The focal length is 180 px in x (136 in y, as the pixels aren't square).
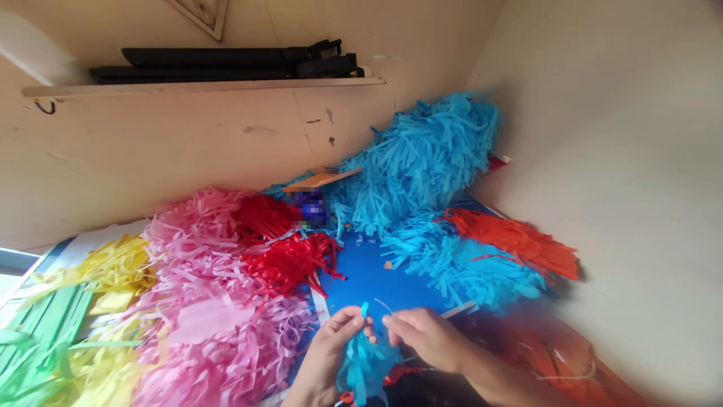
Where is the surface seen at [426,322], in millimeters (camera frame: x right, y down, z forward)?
(81, 212, 239)

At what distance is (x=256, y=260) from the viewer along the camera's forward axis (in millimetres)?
382

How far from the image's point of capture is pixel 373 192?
0.49 metres

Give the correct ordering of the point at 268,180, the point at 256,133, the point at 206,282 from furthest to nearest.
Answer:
the point at 268,180 > the point at 256,133 > the point at 206,282

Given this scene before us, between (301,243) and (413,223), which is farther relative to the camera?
(413,223)

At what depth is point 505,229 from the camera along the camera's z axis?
0.50 metres

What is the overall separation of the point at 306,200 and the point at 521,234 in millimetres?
606

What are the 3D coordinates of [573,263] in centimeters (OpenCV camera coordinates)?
(51.1, 19.5, 43.8)

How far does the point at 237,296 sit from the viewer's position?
358mm

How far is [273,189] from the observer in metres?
0.60

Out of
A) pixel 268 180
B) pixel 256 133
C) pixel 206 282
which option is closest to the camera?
pixel 206 282

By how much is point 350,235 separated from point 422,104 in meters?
0.53

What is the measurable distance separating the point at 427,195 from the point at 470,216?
6.94 inches

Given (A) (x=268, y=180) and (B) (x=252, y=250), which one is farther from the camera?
(A) (x=268, y=180)

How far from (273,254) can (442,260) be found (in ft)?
1.33

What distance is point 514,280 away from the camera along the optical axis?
1.337ft

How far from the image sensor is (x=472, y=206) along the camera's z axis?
23.93 inches

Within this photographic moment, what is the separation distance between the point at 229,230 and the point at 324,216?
0.824 feet

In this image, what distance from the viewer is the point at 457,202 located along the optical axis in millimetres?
610

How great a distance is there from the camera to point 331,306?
372mm

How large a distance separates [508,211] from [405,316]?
1.762 ft

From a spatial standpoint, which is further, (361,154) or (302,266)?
(361,154)

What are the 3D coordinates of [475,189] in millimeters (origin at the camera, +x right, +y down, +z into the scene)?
(373, -62, 610)
